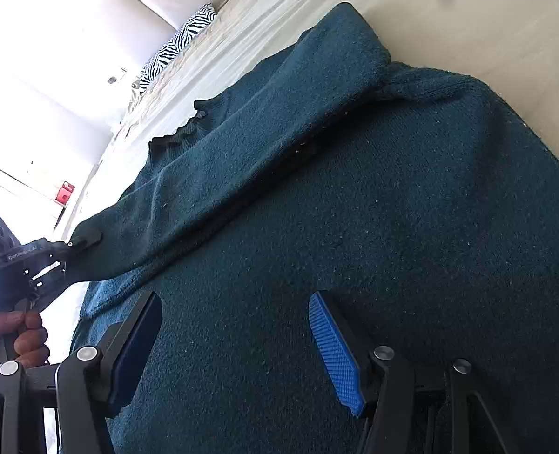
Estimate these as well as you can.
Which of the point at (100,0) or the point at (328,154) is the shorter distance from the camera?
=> The point at (328,154)
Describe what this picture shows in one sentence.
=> A dark teal garment lies partly folded on a pale surface, with the jaws of a gripper in the foreground and a hand holding another gripper that grasps the fabric at the left.
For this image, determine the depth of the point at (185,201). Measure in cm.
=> Roughly 22.5 centimetres
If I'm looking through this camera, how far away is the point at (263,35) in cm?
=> Roughly 40.3 centimetres
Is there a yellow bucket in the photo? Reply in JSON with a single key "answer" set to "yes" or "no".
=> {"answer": "no"}
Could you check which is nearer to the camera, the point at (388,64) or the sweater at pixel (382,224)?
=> The sweater at pixel (382,224)
